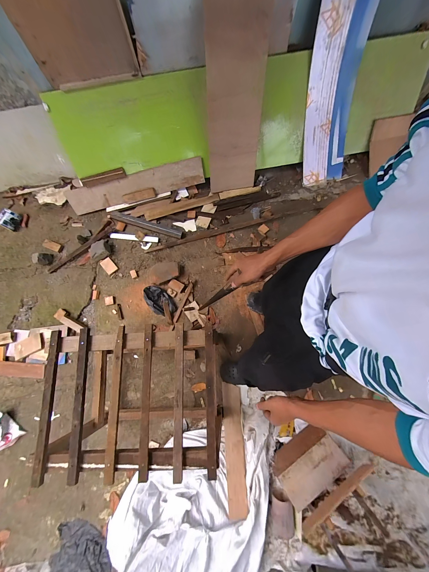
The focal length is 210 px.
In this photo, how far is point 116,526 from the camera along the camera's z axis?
3.585 ft

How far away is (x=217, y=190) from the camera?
1.58 m

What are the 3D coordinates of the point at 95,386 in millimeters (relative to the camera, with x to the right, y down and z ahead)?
(-640, 541, 1137)

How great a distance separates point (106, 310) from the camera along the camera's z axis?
1.42m

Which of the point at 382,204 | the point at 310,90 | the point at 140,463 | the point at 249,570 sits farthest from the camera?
the point at 310,90

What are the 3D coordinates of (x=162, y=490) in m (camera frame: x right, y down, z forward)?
(-0.271, 1.069, 1.100)

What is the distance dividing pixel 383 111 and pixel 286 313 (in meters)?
2.04

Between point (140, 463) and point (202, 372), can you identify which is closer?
point (140, 463)

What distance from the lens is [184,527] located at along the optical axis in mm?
1022

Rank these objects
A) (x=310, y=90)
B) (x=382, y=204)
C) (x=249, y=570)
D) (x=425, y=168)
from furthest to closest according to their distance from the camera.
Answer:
(x=310, y=90) → (x=249, y=570) → (x=382, y=204) → (x=425, y=168)

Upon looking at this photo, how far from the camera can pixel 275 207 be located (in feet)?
5.21

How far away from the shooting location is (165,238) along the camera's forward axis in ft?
4.97

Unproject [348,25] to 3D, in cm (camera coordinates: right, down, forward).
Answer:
(77.4, -150.5, 121.6)

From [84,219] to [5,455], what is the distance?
1.55 m

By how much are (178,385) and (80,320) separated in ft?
3.40

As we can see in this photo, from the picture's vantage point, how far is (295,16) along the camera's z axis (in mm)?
1243

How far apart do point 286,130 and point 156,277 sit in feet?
4.61

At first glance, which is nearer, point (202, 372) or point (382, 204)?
point (382, 204)

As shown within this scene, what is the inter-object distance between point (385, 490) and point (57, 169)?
114.26 inches

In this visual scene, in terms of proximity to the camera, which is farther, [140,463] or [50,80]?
[50,80]

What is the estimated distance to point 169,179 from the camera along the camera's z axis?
1522 millimetres

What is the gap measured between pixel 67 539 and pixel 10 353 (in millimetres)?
1076

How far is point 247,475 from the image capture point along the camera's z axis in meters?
1.13
